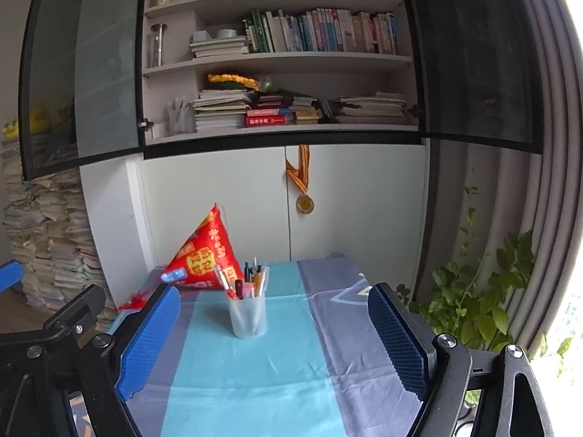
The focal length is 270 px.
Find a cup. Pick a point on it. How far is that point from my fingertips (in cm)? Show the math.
Where the fingertips would meet: pixel (277, 285), depth ≈ 12.9 cm
Cup: pixel (249, 319), depth ≈ 44.5 cm
Ahead = object depth − fingertip depth = 44.5 − 12.9 = 31.6 cm
Right of the fingertips ≈ -4.6 cm
Down from the fingertips ≈ 15.4 cm
Straight-line distance = √(ahead² + right² + down²) = √(31.6² + (-4.6)² + 15.4²) = 35.5 cm
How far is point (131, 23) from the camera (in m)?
0.69
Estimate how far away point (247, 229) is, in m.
0.94
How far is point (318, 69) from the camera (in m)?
1.01
